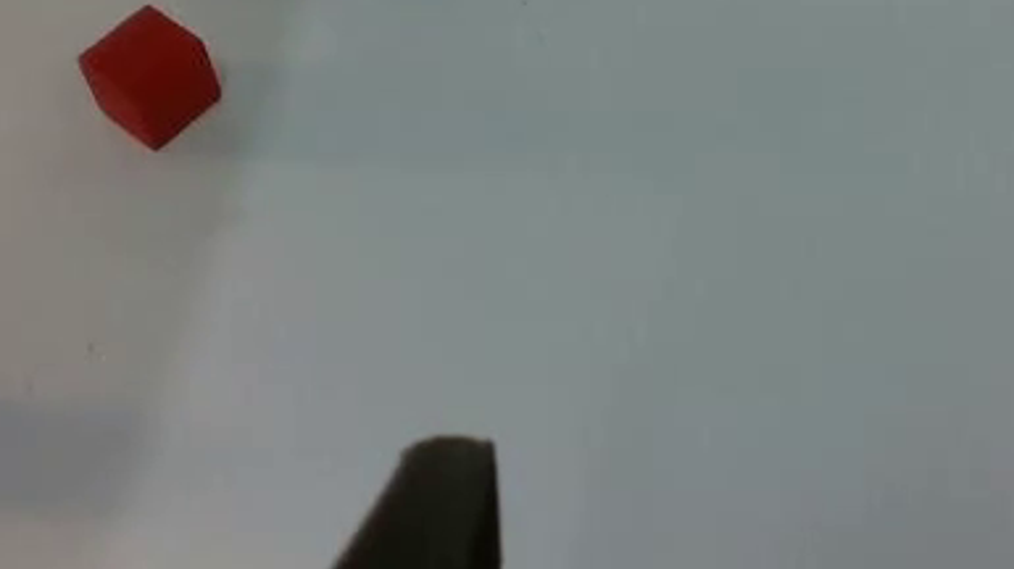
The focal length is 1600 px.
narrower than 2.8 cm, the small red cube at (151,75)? no
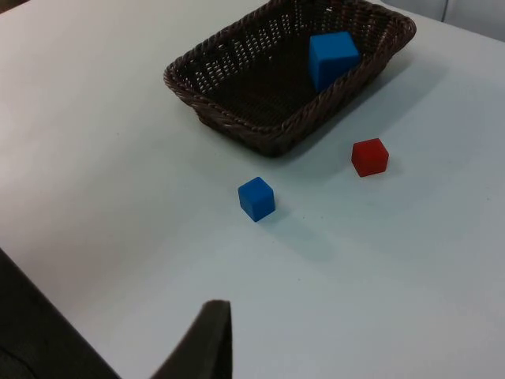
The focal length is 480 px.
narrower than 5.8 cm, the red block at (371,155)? yes
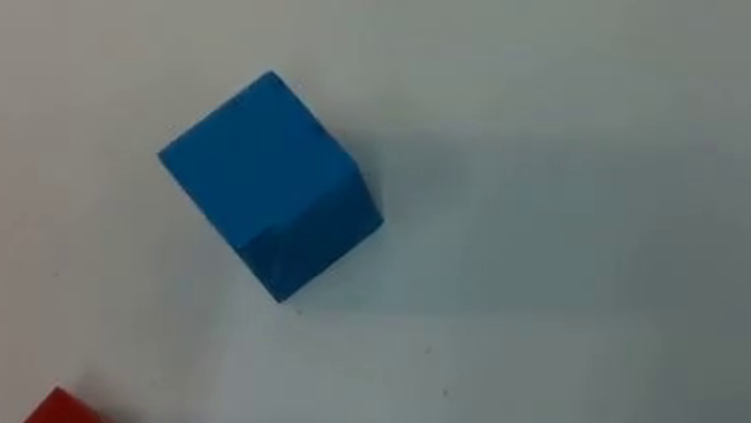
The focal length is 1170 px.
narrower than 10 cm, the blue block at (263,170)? yes
